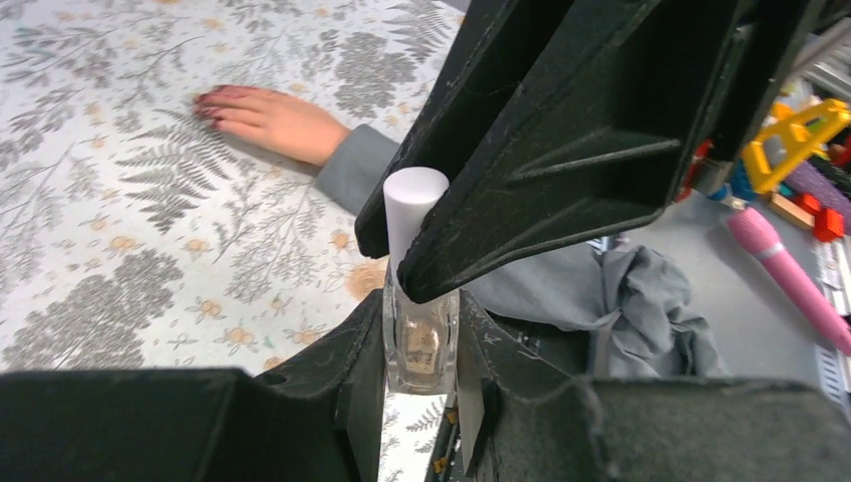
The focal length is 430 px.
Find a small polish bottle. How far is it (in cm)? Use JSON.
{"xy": [420, 325], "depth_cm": 11.5}
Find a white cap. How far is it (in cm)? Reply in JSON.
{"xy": [414, 185], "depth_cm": 9.9}
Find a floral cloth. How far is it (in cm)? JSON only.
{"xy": [182, 261], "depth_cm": 38.2}
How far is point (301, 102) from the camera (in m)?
0.449
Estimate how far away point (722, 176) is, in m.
0.122
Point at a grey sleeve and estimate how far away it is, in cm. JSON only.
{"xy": [349, 175], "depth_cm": 43.7}
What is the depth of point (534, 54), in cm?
10.9
